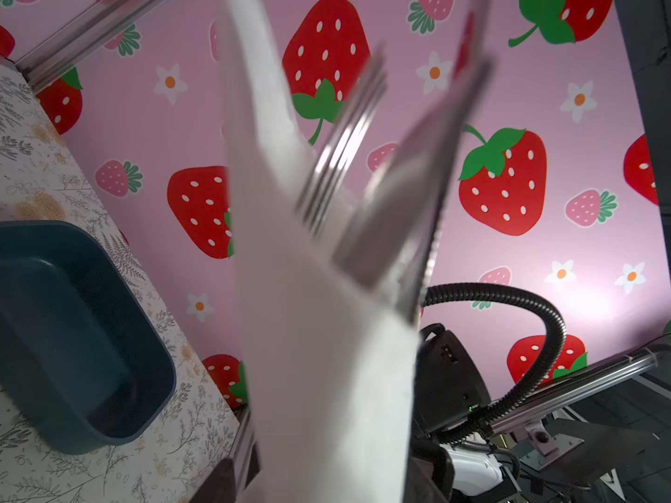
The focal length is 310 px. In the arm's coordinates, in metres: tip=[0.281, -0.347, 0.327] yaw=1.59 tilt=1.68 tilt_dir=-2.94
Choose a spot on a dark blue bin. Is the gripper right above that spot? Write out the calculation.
Dark blue bin: at (52, 330)
Spot straight below the gripper: below the picture
Error right in the picture ≈ -0.109 m
Error up in the picture ≈ 0.281 m
Picture right, in the arm's axes = (cos(yaw), sin(yaw)) = (cos(1.59), sin(1.59)) = (-0.019, 1.000)
Picture up, in the arm's axes = (-sin(yaw), cos(yaw)) = (-1.000, -0.019)
Move = error right · picture right + error up · picture up = -0.109 · (-0.019, 1.000) + 0.281 · (-1.000, -0.019) = (-0.279, -0.114) m
Goal = tip + move = (0.281, -0.347) + (-0.279, -0.114) = (0.002, -0.461) m
Distance to move = √((-0.279)² + (-0.114)²) = 0.301 m
Lined up (within 0.02 m)? 0.301 ≥ 0.02, so no
